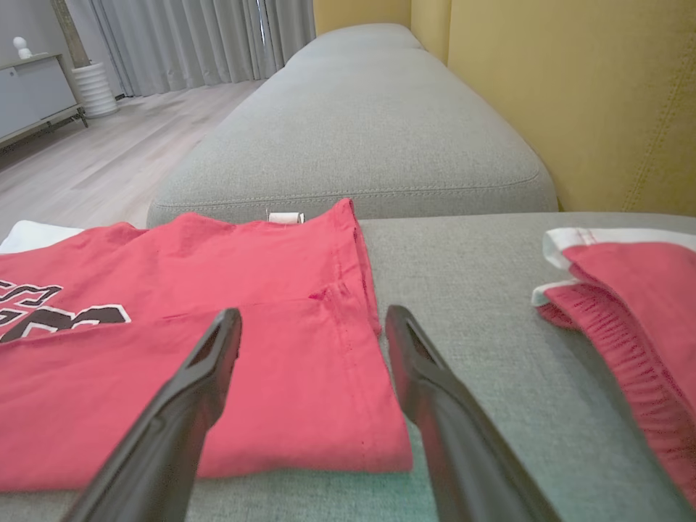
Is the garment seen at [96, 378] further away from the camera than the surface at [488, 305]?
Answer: Nope
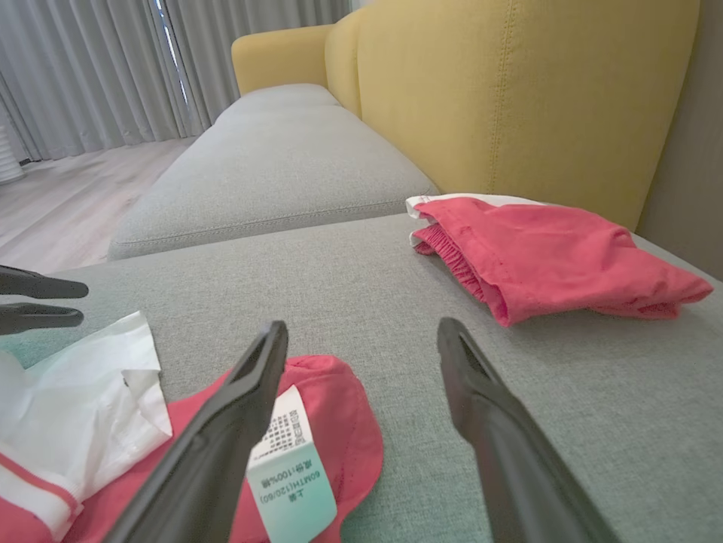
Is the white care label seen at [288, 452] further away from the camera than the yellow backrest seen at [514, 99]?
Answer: Nope
